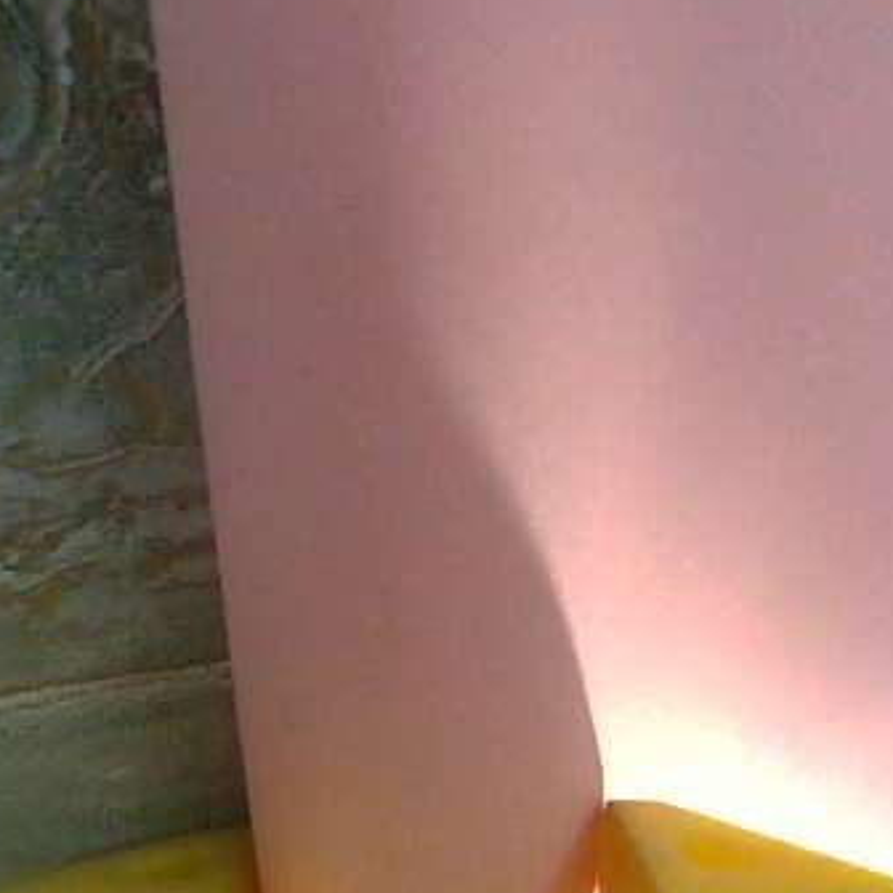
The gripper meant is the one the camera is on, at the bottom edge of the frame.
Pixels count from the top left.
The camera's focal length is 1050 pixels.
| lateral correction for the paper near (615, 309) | Right. |
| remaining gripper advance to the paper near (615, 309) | 0.7 cm. |
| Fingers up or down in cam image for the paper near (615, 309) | Up. |
